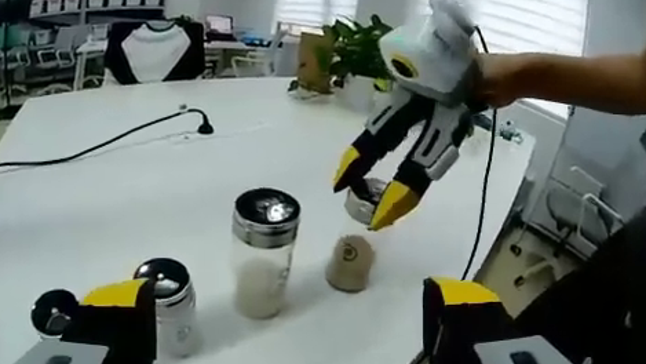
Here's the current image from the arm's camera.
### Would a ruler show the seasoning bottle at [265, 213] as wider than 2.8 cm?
Yes

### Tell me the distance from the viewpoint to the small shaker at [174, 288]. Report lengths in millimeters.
The depth is 171 mm.

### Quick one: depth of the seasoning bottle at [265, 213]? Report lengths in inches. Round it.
The camera is 8 in from the seasoning bottle at [265, 213].

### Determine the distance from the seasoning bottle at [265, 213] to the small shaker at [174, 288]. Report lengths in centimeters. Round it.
My estimate is 9 cm.

